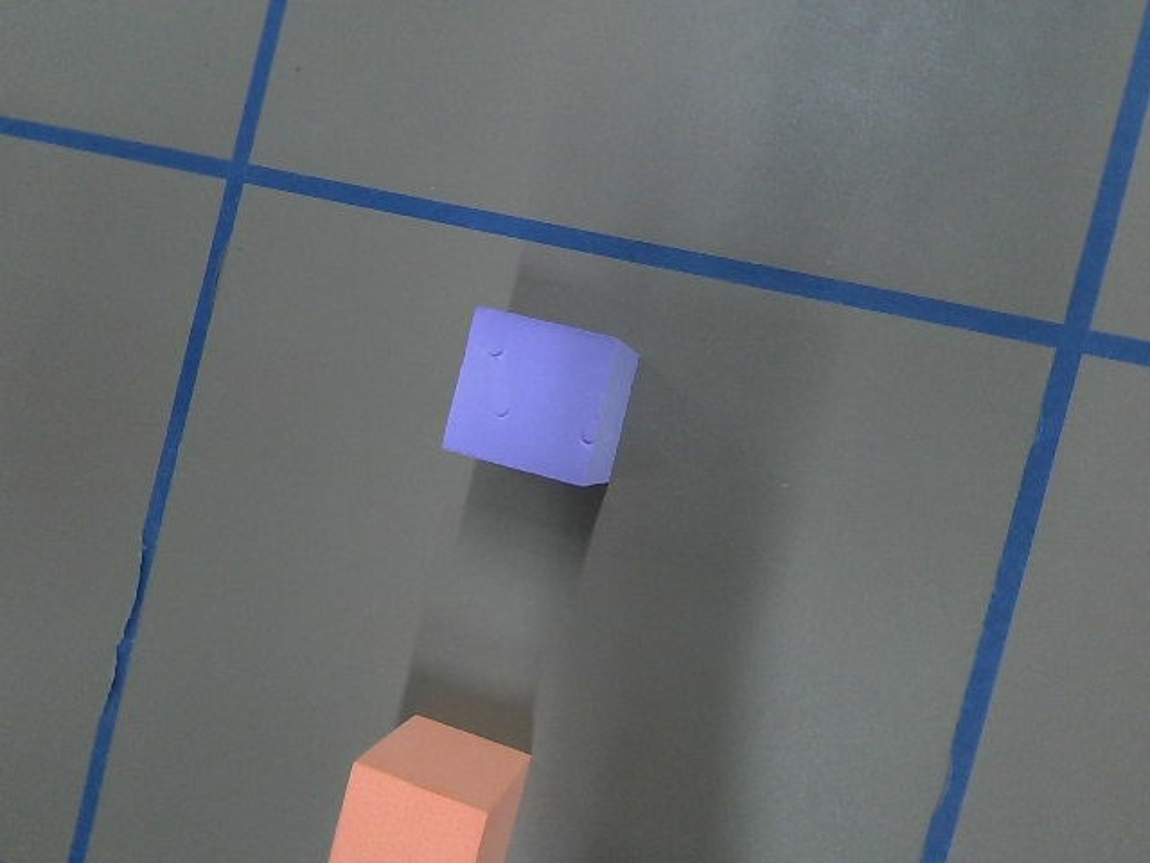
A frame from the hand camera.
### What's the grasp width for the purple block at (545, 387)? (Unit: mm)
73 mm

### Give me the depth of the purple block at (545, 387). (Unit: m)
0.330 m

